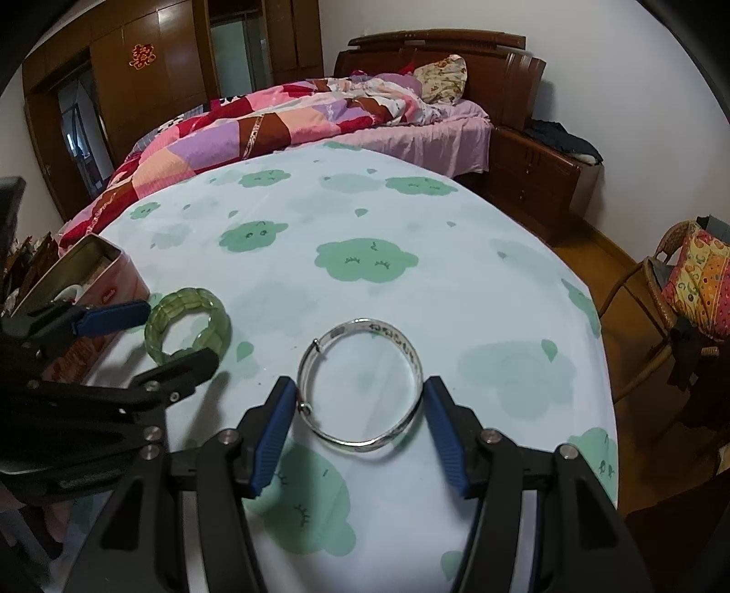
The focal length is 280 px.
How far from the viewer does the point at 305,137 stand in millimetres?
840

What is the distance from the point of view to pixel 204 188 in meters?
0.306

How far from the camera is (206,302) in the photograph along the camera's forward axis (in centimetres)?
16.7

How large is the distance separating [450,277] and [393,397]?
0.087 meters

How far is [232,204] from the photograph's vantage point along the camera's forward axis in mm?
267

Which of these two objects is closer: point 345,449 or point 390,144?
point 345,449

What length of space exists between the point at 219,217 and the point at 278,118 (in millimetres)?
835

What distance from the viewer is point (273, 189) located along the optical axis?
0.901 ft

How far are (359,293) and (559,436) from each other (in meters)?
0.139

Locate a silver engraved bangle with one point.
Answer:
(361,388)

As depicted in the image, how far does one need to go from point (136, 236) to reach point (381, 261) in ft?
0.976

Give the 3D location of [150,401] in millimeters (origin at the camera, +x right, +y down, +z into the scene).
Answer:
(-79, 34, 82)

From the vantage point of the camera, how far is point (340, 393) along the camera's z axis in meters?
0.131

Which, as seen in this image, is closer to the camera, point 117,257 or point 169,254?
point 117,257

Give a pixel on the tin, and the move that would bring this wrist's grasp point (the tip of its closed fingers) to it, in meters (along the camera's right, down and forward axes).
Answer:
(119, 278), offset (-0.185, -0.062, 0.029)

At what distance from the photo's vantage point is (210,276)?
0.196m

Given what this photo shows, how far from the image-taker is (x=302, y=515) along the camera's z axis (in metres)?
0.092

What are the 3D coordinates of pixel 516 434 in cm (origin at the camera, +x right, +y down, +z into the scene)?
(7.2, 5.6, 10.2)

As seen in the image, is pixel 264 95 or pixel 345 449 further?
pixel 264 95

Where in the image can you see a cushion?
(685, 283)
